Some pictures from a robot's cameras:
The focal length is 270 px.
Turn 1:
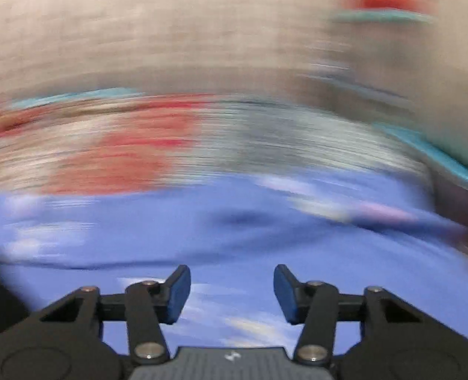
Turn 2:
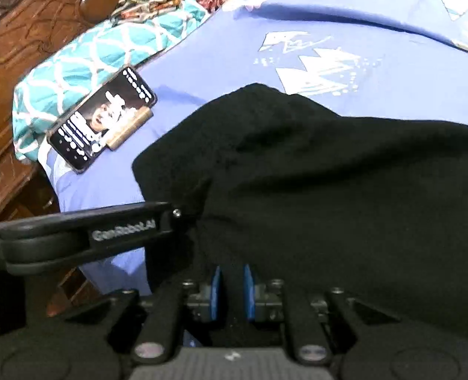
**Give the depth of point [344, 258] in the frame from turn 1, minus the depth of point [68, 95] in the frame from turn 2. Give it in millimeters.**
-70 mm.

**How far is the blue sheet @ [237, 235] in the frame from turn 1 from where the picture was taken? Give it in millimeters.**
450 mm.

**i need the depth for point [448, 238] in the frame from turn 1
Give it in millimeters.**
421 mm.

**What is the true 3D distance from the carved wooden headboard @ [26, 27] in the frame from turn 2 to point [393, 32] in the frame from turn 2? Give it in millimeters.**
943 mm.

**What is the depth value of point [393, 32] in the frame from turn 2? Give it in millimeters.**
307 mm.

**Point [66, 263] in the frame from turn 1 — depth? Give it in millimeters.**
373 mm.

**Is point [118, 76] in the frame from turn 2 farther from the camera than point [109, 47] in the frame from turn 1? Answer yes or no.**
No.

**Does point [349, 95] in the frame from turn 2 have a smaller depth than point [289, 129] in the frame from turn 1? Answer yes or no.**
Yes.

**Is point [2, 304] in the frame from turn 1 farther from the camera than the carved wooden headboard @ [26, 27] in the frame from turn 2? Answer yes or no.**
No.

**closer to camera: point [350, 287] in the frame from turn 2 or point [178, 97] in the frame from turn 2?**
Point [350, 287] in the frame from turn 2.

